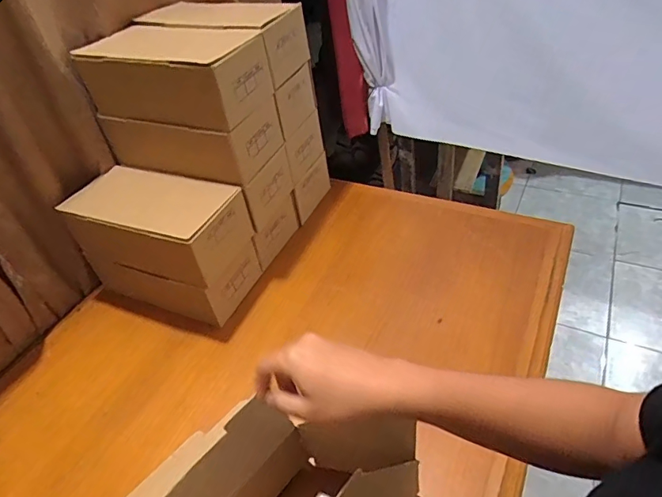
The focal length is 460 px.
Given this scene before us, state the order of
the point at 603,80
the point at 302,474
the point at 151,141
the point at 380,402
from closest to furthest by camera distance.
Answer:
the point at 380,402 → the point at 302,474 → the point at 151,141 → the point at 603,80

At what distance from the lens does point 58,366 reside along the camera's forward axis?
2.500 ft

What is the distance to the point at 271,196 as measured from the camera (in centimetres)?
81.9

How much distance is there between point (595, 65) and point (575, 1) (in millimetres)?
147

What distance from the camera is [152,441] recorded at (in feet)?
2.167

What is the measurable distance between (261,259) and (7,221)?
1.271ft

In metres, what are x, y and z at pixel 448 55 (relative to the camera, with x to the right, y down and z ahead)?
(0.317, -0.520, 1.216)

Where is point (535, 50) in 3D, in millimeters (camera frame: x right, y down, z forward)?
(435, -422, 957)

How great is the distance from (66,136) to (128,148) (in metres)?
0.094

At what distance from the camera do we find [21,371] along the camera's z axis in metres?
0.773

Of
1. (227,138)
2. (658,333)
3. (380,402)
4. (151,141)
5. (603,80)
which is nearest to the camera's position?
(380,402)

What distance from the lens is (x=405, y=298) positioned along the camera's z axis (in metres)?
0.773

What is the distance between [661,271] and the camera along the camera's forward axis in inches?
64.63

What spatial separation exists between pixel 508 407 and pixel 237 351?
1.571 ft

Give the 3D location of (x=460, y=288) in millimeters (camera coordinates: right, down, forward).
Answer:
(220, 67, 778)

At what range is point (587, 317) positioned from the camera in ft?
5.145

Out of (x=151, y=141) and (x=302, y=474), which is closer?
(x=302, y=474)

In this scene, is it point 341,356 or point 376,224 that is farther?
point 376,224

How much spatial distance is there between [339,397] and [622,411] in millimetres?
217

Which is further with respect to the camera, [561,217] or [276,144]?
[561,217]

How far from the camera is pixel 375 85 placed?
115.1 cm

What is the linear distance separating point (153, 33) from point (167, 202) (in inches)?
10.62

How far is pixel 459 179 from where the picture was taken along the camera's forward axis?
6.188 ft
